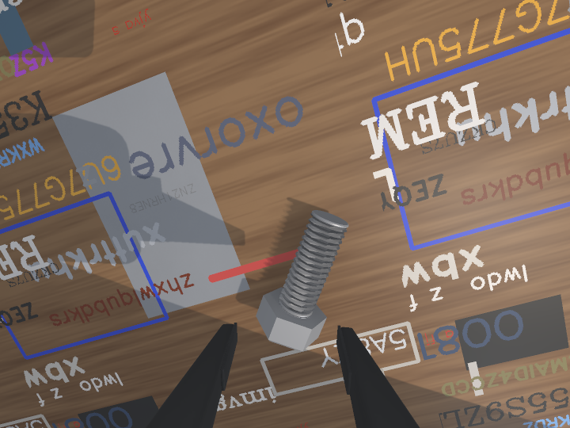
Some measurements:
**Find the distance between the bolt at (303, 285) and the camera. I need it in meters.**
0.150 meters

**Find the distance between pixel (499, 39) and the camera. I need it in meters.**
0.140 meters

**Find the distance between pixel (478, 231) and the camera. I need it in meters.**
0.161 meters

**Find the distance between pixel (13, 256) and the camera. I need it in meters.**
0.182 meters

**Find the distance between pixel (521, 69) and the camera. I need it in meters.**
0.142 meters

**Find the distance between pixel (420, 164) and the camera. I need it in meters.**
0.155 meters

